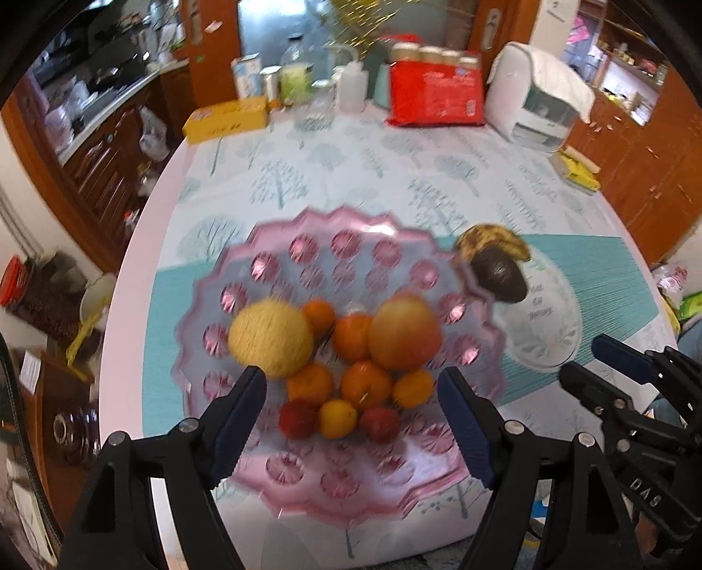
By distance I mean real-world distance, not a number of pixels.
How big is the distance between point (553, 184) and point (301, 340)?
679 millimetres

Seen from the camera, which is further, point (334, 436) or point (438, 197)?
point (438, 197)

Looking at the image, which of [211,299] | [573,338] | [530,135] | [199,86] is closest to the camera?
[211,299]

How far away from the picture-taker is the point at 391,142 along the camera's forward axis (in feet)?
1.617

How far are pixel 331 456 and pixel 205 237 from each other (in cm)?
30.8

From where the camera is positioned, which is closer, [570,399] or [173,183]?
[570,399]

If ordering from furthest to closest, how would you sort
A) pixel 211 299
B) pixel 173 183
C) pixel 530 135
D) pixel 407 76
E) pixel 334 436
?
pixel 530 135 > pixel 407 76 > pixel 173 183 > pixel 211 299 > pixel 334 436

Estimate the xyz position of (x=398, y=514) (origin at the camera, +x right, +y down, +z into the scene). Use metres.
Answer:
(0.032, 0.151, 0.133)

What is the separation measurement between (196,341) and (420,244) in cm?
22.6

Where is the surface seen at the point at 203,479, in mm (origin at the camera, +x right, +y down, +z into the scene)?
(-39, 51, 52)

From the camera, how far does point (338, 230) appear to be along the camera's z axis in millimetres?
278

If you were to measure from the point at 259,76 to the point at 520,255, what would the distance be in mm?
657

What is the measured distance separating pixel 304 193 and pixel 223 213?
12.1 cm

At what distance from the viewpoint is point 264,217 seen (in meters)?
0.357

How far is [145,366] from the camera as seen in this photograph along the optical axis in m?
0.235

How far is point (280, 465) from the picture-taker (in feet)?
0.562

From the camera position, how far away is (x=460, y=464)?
0.155 meters

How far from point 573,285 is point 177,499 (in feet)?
1.680

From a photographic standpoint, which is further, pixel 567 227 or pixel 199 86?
pixel 199 86

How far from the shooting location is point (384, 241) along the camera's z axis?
278 millimetres

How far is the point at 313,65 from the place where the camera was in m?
0.481

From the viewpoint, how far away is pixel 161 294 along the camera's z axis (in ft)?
0.932

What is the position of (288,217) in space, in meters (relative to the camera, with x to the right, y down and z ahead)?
(-0.083, -0.092, 0.359)
